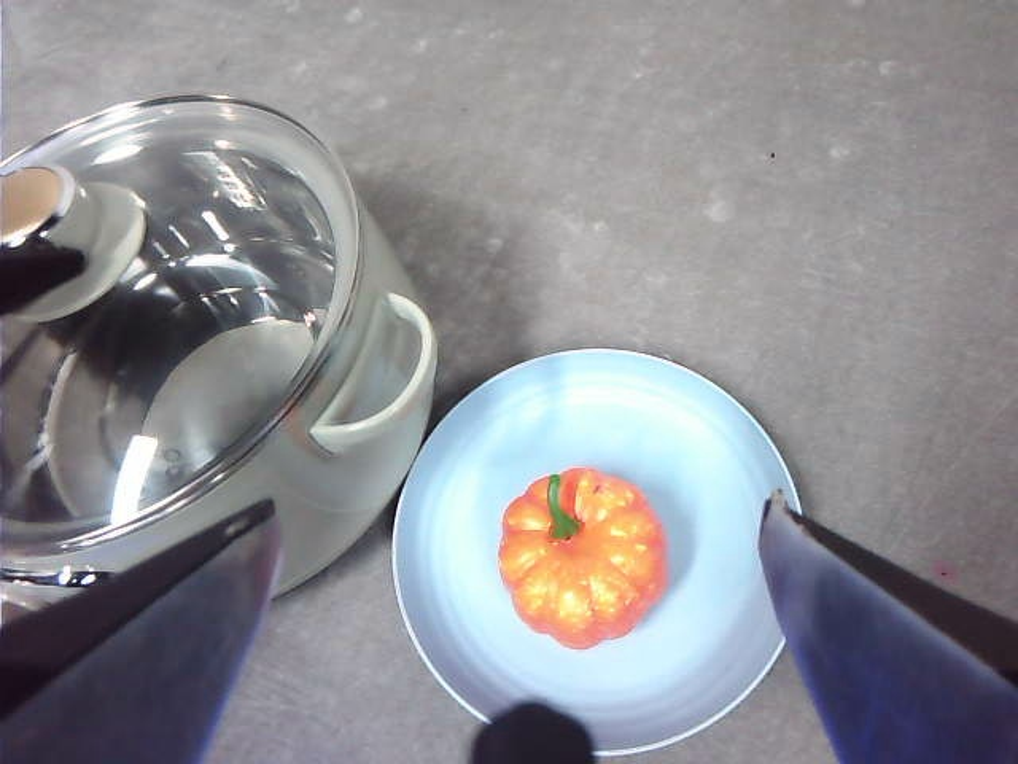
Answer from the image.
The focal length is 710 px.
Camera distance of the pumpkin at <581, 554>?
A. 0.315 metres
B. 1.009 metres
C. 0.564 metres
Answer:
A
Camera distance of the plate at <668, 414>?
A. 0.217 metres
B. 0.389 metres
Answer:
B
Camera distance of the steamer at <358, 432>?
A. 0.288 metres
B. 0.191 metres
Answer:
A
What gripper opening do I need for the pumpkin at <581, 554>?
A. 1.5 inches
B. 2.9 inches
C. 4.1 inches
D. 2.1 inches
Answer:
B
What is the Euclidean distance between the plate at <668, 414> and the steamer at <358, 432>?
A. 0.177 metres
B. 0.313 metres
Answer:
A
